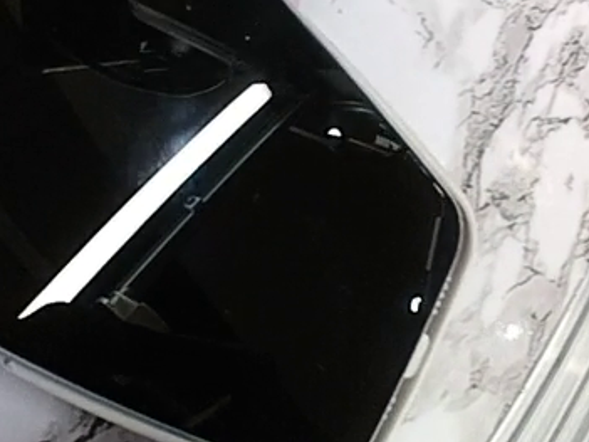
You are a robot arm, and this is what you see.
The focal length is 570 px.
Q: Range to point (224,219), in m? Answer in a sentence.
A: Point (224,219) appears at a camera distance of 0.103 m.
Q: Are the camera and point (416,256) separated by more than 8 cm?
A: Yes
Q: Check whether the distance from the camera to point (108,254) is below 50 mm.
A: No
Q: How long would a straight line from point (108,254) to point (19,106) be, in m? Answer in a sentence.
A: Point (108,254) and point (19,106) sit about 0.028 m from each other.
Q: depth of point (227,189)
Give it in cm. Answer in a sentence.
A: Relative to the camera, point (227,189) sits at a depth of 10.3 cm.
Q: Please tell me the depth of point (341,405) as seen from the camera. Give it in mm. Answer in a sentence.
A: The range from the camera to point (341,405) is 121 mm.
